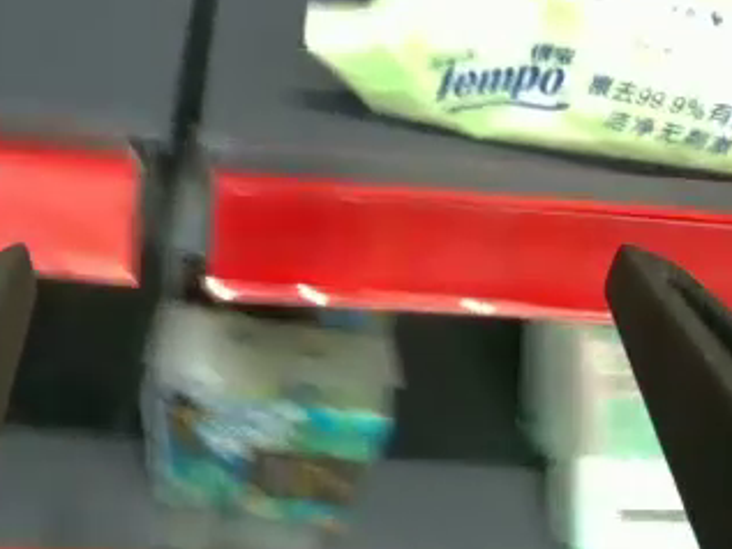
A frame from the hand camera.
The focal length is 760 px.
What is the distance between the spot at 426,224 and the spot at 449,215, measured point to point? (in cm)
0.7 centimeters.
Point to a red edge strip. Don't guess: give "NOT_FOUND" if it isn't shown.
446,254
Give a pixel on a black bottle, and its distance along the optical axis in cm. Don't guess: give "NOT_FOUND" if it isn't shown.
NOT_FOUND
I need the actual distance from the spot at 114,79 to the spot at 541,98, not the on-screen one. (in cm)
12.8 centimeters.
